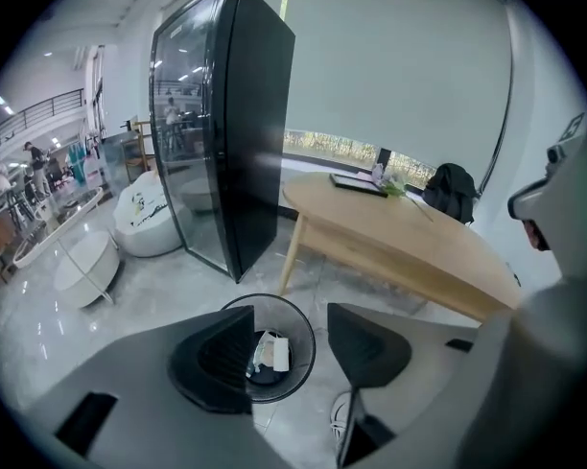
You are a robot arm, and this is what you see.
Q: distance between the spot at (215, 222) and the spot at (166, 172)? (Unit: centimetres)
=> The distance separating the spot at (215, 222) and the spot at (166, 172) is roughly 30 cm.
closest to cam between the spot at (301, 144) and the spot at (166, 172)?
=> Of the two, the spot at (301, 144) and the spot at (166, 172), the one nearest the camera is the spot at (166, 172).
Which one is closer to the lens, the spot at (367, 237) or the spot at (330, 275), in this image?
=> Between the spot at (367, 237) and the spot at (330, 275), the lens is nearest to the spot at (367, 237).
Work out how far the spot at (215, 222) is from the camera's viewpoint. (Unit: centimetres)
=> The spot at (215, 222) lies at roughly 43 cm from the camera.
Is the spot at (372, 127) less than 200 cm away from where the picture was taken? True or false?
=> true
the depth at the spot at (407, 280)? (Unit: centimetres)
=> The distance between the lens and the spot at (407, 280) is 30 cm.
